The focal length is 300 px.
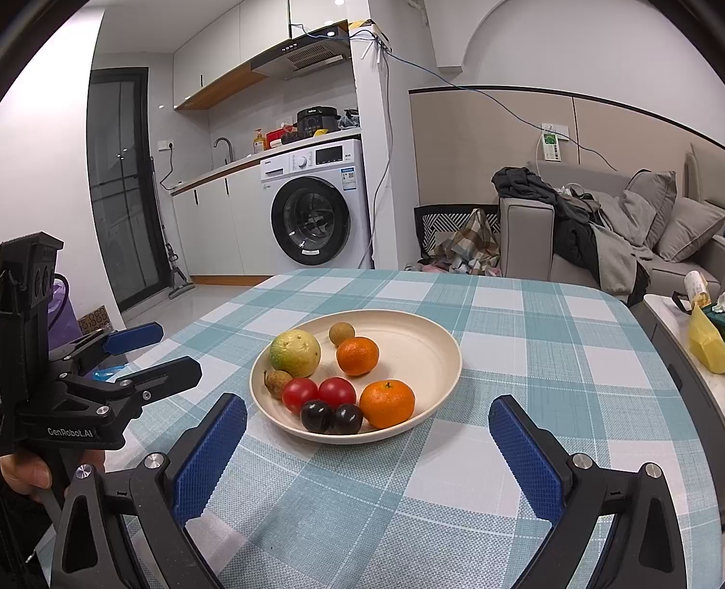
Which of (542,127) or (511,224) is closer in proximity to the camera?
(511,224)

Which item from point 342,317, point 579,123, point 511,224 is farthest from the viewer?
point 579,123

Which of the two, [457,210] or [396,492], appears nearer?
[396,492]

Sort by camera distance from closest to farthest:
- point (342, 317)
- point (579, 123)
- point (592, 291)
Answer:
point (342, 317)
point (592, 291)
point (579, 123)

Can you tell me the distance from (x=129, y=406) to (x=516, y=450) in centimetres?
16.4

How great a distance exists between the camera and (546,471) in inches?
2.27

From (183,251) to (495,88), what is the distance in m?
2.55

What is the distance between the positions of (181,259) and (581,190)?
2763 millimetres

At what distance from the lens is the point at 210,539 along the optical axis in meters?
0.12

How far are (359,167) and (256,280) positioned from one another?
102.6 cm

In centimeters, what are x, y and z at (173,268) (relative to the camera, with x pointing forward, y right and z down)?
(205.7, -154.6, -23.9)

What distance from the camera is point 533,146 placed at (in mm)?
1327

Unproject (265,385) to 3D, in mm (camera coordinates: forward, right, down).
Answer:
(243, -86, 79)

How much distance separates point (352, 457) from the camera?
7.40 inches

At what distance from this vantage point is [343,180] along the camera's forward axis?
132.4 centimetres

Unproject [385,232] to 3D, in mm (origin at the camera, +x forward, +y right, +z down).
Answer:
(1400, 110, -298)

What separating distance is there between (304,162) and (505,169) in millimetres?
934

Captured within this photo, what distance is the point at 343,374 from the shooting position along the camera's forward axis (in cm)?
27.7

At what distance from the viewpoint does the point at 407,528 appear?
0.428 feet

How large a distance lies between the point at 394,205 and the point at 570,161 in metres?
1.10

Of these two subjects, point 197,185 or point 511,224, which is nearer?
point 511,224

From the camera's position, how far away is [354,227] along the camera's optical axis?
1.40 metres

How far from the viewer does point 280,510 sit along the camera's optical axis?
14.7cm
